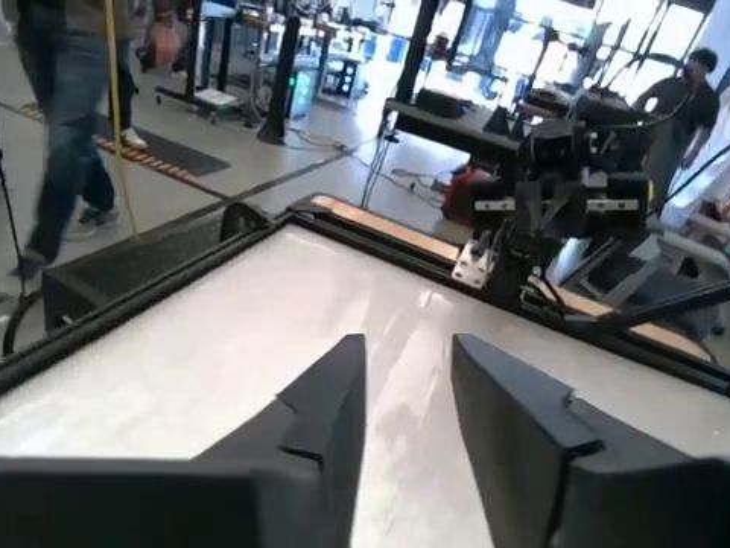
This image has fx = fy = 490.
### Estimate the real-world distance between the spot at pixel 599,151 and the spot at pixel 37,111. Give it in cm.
about 400.2 cm

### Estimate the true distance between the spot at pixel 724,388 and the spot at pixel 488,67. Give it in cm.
about 359.5 cm

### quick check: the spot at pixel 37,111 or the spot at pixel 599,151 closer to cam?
the spot at pixel 599,151

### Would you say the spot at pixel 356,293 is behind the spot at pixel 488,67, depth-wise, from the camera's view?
no

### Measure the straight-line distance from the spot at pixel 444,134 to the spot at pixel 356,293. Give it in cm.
about 78.1 cm

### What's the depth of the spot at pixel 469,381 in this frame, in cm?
about 9.4 cm

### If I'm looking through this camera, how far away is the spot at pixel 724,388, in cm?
about 69.6 cm

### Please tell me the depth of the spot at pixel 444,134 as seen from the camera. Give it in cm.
about 131.8 cm

